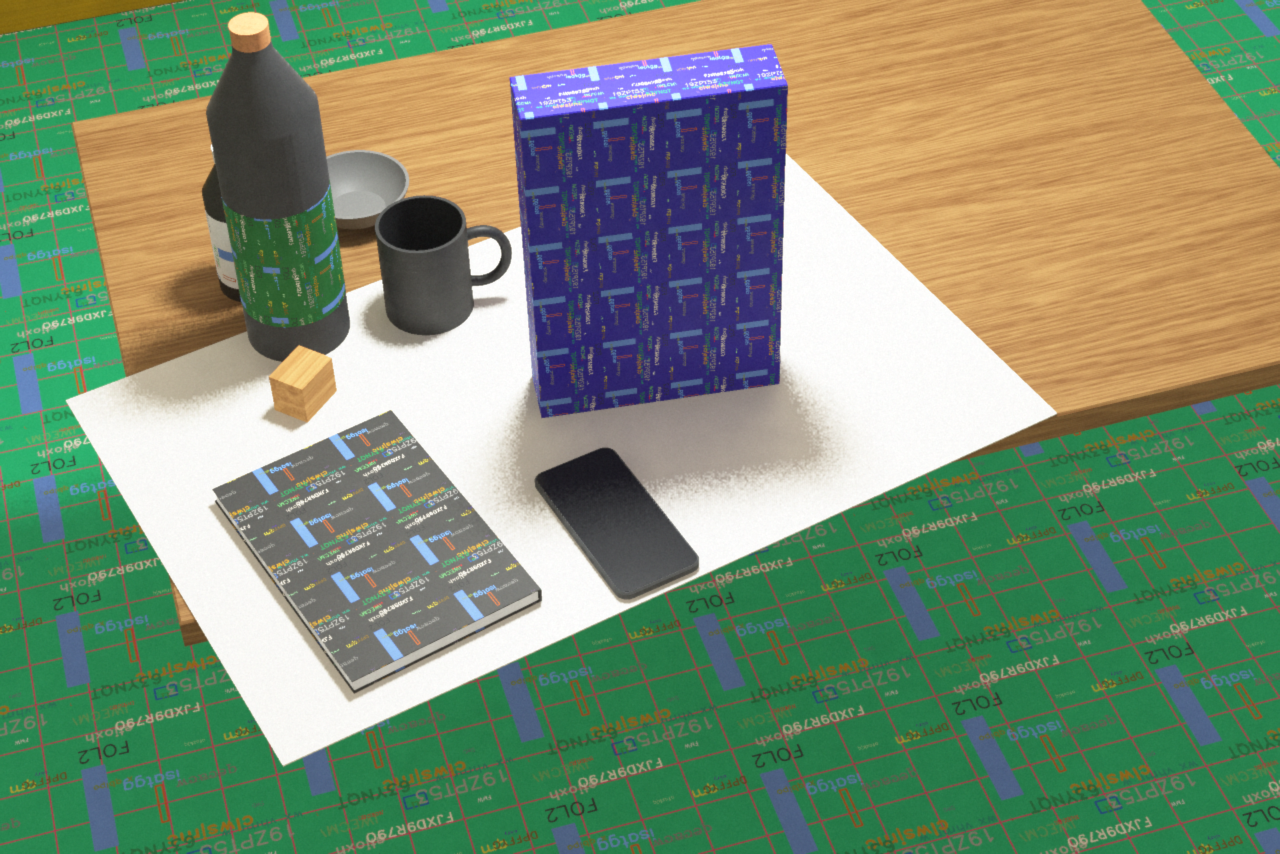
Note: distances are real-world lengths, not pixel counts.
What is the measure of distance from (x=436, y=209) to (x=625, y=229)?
25.5cm

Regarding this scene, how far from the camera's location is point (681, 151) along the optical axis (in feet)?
5.67

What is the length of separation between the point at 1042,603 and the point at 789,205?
0.77m

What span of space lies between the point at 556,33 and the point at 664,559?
2.370ft

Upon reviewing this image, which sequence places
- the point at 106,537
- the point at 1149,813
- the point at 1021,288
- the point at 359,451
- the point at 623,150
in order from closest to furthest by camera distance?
1. the point at 623,150
2. the point at 359,451
3. the point at 1021,288
4. the point at 1149,813
5. the point at 106,537

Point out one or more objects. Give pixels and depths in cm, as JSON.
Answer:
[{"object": "bowl", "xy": [364, 186], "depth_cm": 210.9}, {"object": "bottle", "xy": [277, 198], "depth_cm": 182.6}]

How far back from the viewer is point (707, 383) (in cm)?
189.9

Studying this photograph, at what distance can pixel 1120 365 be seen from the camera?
6.317ft

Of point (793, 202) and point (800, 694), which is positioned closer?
point (793, 202)

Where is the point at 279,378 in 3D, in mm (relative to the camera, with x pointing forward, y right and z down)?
(1879, -293, -39)

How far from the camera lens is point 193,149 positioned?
2.17 m

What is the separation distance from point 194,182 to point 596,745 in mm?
786

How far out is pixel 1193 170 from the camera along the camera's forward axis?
6.921ft

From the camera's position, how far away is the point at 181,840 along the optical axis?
8.027ft

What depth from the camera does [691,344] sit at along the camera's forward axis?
1.87 metres

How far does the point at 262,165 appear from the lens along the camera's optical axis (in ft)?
5.91

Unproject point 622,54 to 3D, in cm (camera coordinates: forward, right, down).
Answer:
(225.9, -1.7, -36.4)

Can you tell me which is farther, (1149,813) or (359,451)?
(1149,813)
